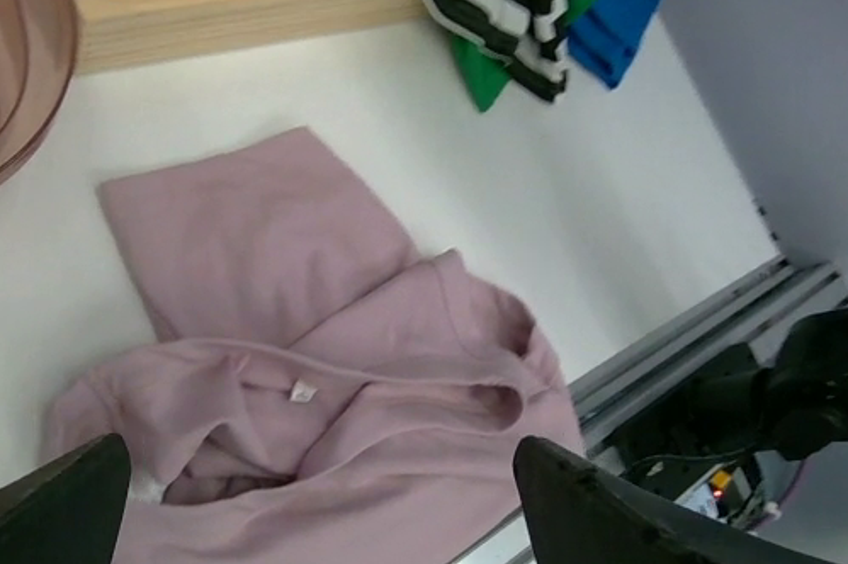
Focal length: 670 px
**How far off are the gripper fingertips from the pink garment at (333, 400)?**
around 234 millimeters

